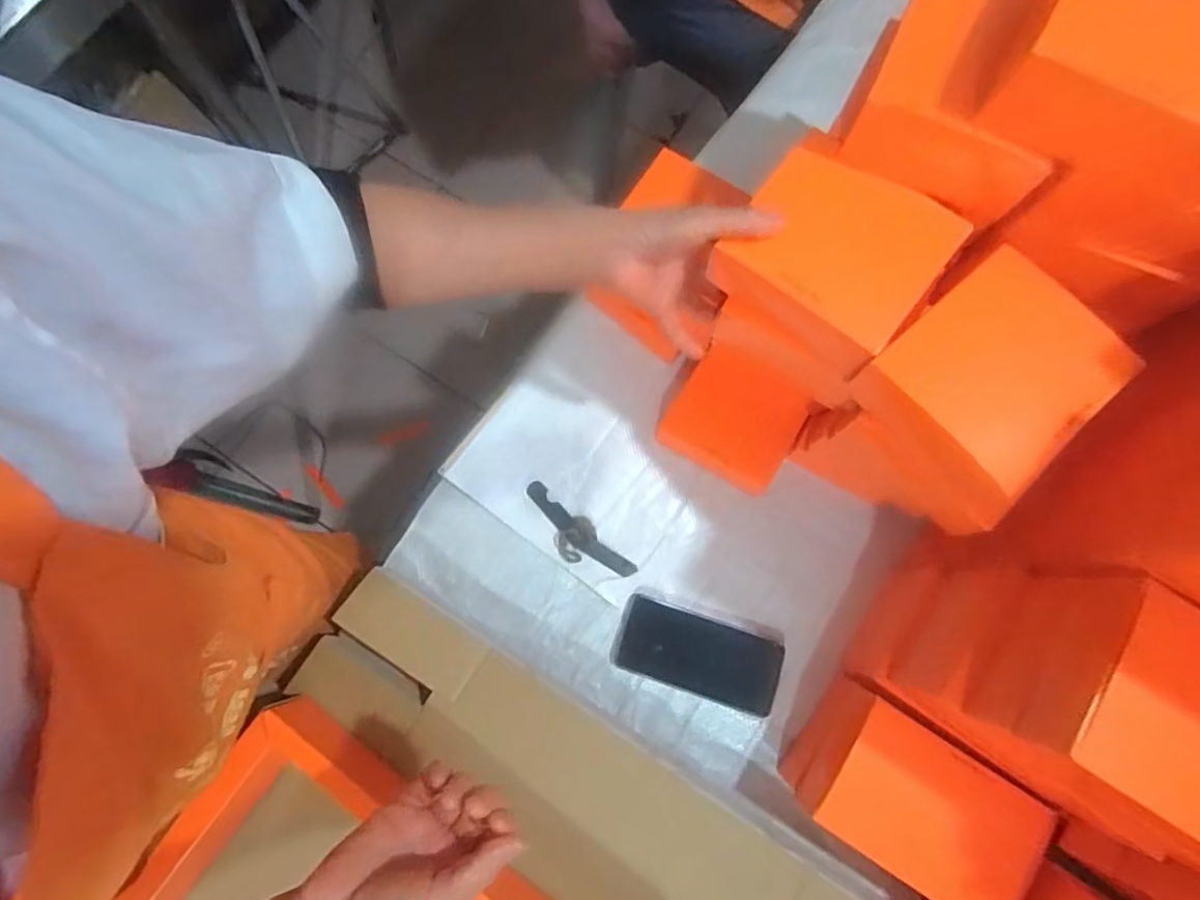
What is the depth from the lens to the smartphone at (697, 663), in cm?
59.9
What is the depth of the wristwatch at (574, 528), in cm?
62.7
